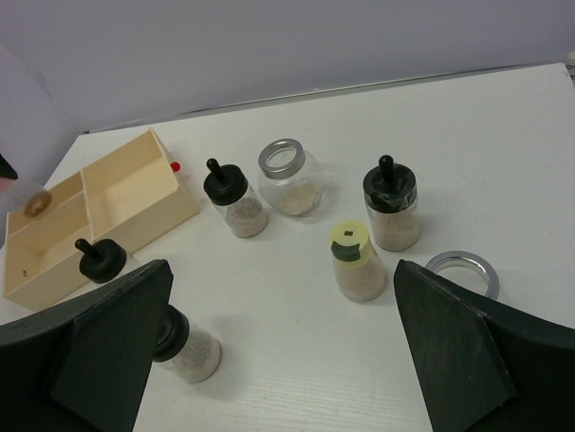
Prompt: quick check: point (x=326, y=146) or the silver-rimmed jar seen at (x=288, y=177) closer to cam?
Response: silver-rimmed jar seen at (x=288, y=177)

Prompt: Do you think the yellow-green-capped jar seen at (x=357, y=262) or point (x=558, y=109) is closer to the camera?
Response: yellow-green-capped jar seen at (x=357, y=262)

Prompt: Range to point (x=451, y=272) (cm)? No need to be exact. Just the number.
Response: 39

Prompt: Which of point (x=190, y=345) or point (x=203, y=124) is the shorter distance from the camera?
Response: point (x=190, y=345)

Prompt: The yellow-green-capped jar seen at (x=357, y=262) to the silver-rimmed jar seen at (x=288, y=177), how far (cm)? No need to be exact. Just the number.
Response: 17

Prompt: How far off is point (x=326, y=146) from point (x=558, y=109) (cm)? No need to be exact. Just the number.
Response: 36

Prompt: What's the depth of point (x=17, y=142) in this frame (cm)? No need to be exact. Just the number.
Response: 87

